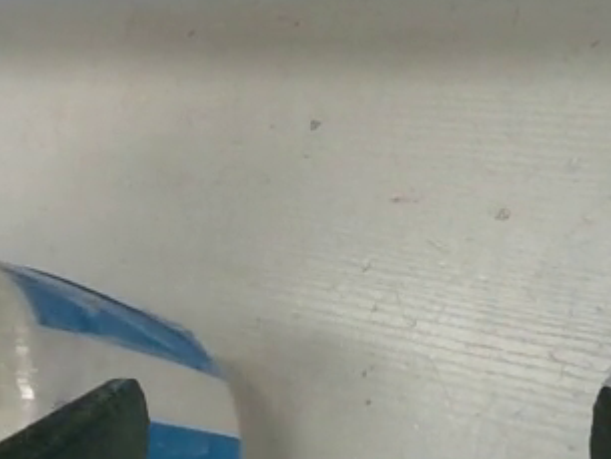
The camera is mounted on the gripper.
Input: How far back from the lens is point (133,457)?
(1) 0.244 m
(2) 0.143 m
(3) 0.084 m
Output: 2
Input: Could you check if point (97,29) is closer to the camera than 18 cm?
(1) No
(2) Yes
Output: 1
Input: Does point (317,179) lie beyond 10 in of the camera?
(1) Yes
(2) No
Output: 1
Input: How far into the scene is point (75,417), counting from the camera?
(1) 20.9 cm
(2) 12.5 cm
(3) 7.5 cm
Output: 2
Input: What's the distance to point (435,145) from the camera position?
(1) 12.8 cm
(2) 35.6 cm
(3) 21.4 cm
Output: 2
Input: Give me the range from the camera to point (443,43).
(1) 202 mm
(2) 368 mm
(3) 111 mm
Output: 2
